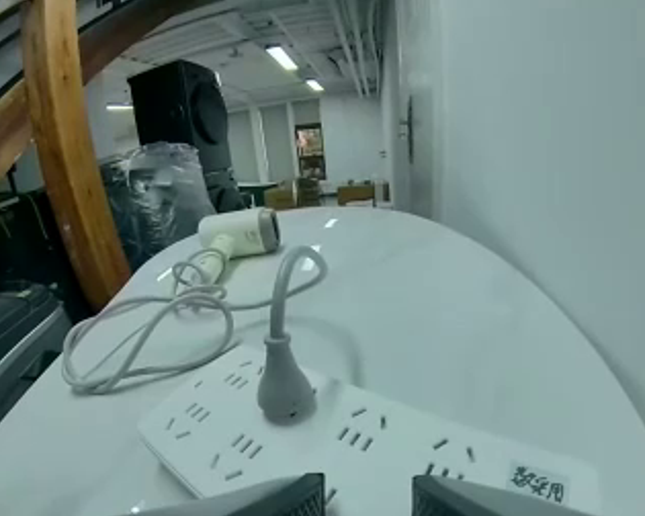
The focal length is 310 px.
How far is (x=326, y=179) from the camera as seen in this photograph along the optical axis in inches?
189.09

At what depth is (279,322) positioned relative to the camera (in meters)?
0.141

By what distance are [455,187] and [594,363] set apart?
54.4 centimetres

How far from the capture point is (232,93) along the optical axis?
4516 mm

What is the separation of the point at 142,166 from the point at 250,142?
355.7 cm

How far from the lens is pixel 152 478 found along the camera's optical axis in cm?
14.3

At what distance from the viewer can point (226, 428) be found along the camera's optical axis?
14.0 cm

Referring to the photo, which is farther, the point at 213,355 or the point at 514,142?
the point at 514,142

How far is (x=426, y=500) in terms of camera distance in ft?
0.250

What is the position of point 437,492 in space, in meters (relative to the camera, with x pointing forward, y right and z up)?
(0.074, 0.034, -0.072)

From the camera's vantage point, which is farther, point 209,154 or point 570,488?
point 209,154

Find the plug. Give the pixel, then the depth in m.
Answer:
(283, 385), 0.138 m

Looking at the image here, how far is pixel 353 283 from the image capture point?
35.3cm

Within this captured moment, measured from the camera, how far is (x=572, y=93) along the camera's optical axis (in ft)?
0.702

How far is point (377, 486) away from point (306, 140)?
4854 mm

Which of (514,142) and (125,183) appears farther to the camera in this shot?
(125,183)

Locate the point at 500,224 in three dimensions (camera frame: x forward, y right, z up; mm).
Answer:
(400, 248, 56)

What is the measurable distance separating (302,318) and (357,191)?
4.211 metres
